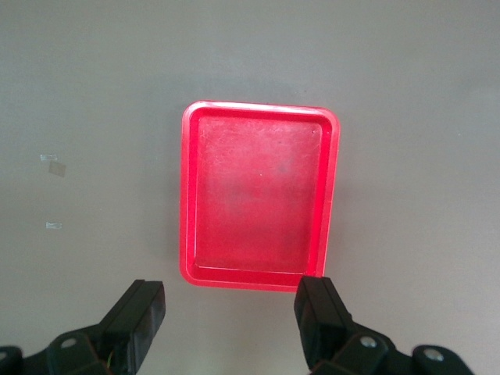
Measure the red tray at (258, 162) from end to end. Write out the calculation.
True size ≈ 33.0 cm
Edge pixels: (250, 288), (262, 105)
Apparent size = √((262 - 250)² + (288 - 105)²) = 183 px
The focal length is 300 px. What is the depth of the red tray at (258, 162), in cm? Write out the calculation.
Distance from the camera = focal length × true size / apparent size = 300 × 33.0 / 183 = 54.1 cm
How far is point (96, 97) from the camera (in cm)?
53.3
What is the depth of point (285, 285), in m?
0.56
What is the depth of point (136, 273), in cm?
59.3
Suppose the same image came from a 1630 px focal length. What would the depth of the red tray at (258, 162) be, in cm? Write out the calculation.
Distance from the camera = focal length × true size / apparent size = 1630 × 33.0 / 183 = 293.9 cm
